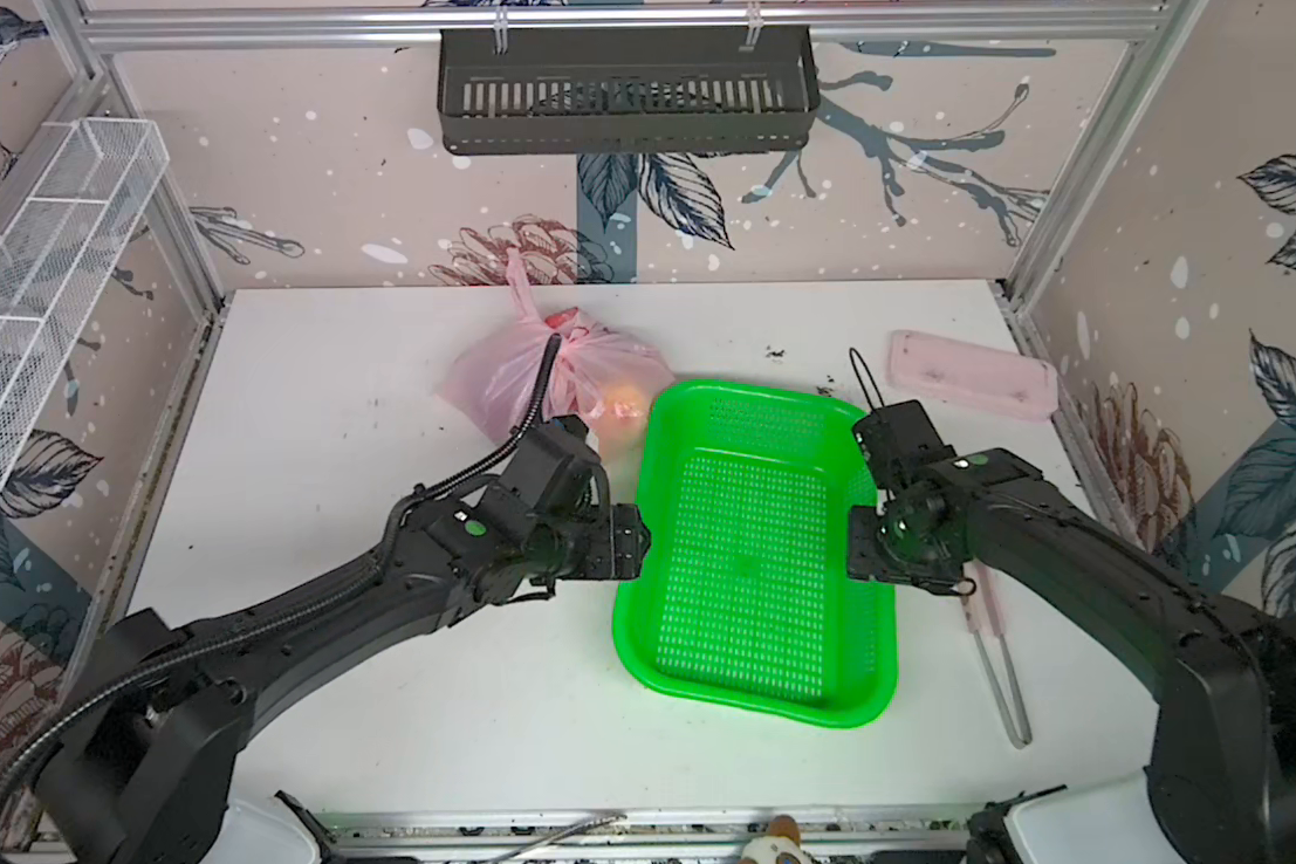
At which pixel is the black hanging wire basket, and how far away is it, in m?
(501, 90), 0.974 m
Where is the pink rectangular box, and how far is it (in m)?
(992, 377), 1.106 m
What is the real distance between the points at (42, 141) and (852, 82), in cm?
92.7
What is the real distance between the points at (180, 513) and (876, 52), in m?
1.01
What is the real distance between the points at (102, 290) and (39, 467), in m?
0.23
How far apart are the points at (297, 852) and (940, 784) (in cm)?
58.6
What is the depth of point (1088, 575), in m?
0.53
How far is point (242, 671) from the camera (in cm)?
45.6
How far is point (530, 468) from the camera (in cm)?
65.1
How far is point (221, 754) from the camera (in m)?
0.43
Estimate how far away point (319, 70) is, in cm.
104.2
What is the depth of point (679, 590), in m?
0.94
